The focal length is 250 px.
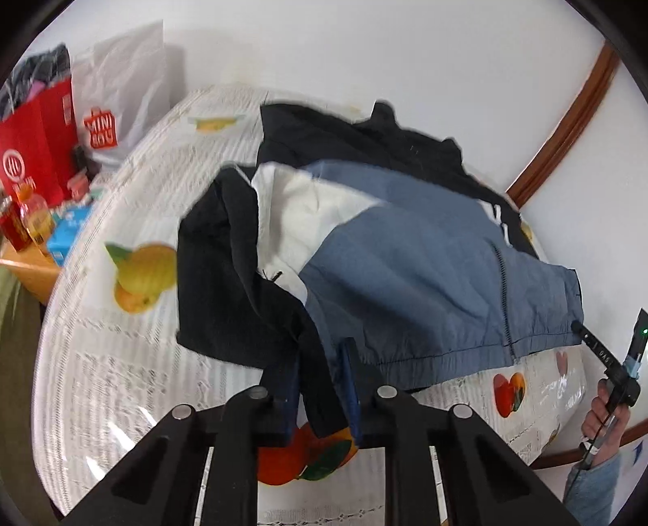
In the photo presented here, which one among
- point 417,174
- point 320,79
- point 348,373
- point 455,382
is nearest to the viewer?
point 348,373

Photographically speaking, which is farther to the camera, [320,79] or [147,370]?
[320,79]

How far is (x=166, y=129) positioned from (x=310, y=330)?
33.4cm

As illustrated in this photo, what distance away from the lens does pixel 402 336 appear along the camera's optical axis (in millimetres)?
154

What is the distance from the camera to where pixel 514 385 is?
0.202 meters

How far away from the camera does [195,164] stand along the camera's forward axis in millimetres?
231

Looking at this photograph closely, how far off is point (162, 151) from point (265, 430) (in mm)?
302

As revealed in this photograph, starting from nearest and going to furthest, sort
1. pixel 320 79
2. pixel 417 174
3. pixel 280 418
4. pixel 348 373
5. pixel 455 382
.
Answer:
1. pixel 280 418
2. pixel 348 373
3. pixel 455 382
4. pixel 417 174
5. pixel 320 79

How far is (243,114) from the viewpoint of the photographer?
32.3 centimetres

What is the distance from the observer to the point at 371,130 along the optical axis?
35.6 centimetres

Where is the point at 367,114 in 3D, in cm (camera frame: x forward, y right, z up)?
(49.0, 9.7, 33.7)

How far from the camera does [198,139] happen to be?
0.258m

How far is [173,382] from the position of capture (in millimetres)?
120

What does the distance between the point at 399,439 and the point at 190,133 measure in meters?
0.361

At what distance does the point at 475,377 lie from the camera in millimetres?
193

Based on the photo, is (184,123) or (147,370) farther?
(184,123)

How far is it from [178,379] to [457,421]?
0.148 meters

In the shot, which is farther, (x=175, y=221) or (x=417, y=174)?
(x=417, y=174)

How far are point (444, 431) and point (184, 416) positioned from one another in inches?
3.21

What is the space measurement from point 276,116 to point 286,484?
14.02 inches

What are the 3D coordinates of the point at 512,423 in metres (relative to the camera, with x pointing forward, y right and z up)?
(0.171, 0.208, -0.170)

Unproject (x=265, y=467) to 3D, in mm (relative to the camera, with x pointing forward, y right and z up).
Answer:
(107, -34, -119)

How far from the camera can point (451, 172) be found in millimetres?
406
